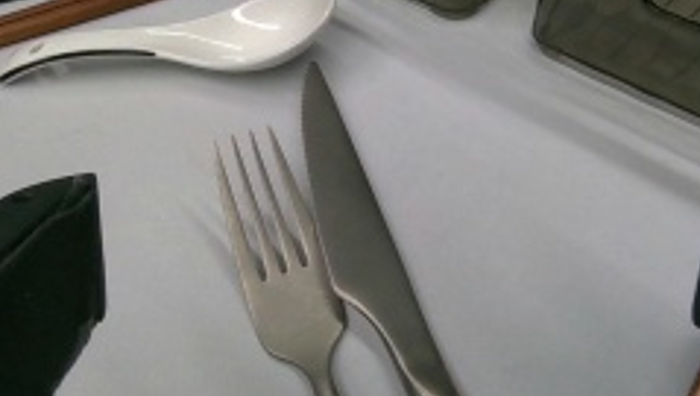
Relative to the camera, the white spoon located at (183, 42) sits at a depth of 0.227 m.
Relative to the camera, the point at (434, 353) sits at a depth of 0.154 m.
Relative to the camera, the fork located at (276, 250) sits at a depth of 0.180 m.
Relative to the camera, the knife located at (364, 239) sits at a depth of 0.177 m.
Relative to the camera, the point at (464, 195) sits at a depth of 0.188 m.
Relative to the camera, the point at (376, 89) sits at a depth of 0.220 m.
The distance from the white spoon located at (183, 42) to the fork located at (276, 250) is 0.094 m.
